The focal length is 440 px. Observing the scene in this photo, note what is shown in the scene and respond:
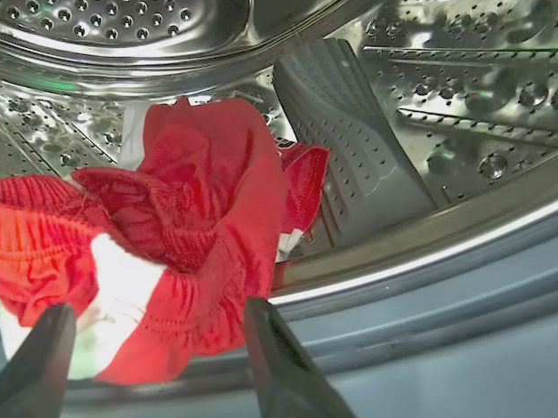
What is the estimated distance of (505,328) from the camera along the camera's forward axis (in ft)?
0.52

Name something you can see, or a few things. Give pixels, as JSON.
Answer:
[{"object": "clothes", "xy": [174, 220]}]

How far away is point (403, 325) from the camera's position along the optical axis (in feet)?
0.56

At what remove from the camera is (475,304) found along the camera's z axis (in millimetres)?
166

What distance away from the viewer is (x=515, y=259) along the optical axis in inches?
6.55

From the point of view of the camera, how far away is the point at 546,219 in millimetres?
164

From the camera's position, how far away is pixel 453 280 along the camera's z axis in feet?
0.57

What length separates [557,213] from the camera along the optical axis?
0.536 feet

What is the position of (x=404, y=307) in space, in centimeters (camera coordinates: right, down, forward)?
(4.5, 3.7, 17.4)

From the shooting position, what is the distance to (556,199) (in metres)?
0.17
